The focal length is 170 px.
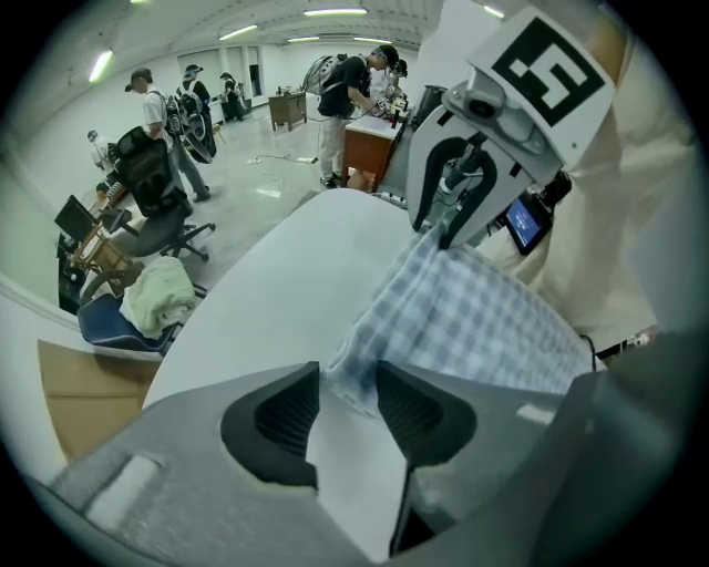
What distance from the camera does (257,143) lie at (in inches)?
91.44

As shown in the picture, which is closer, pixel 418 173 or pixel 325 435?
pixel 325 435

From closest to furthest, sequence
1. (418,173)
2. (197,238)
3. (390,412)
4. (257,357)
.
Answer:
(390,412) < (257,357) < (418,173) < (197,238)

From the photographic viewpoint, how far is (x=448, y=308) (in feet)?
0.405

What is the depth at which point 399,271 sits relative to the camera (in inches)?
5.00

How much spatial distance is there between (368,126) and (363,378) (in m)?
1.718

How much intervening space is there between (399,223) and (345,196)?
0.224 feet

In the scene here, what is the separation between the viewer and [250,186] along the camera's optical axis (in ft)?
5.794

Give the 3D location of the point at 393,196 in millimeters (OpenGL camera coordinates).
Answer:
(386, 758, -1374)

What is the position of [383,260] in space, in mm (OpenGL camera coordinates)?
(29, 18, -146)

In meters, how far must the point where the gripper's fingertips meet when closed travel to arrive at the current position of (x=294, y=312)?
0.058

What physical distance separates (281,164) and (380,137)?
5.349 ft

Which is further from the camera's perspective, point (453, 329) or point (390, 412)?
point (453, 329)

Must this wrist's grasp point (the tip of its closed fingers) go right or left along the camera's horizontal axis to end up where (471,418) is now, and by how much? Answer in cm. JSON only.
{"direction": "right", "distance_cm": 2.8}

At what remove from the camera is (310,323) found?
0.115m

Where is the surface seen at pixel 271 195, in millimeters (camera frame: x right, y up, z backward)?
(-909, 998, -1714)

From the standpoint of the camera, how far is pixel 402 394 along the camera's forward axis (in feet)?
0.229

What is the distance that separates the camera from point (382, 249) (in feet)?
0.495

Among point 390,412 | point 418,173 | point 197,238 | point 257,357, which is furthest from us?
point 197,238

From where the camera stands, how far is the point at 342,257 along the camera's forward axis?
5.58 inches

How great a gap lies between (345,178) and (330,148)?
34.9 centimetres

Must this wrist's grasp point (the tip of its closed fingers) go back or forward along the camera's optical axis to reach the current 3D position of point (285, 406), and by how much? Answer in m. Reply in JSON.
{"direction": "back", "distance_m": 0.053}

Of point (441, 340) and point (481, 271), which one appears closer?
point (441, 340)

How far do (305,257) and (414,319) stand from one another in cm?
10.0

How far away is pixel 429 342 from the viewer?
0.374 ft

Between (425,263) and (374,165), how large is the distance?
1.623 metres

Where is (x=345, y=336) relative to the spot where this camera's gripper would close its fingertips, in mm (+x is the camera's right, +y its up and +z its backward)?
(-12, 15, -4)
